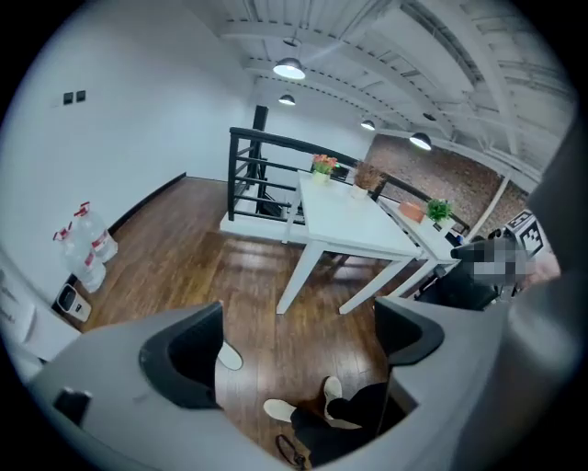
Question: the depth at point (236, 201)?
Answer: 58.7 in

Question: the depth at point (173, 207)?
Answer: 58.9 in

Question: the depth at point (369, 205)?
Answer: 35.4 in

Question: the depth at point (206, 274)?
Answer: 39.8 in

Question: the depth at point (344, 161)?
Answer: 43.3 in

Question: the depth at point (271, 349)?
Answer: 29.2 in

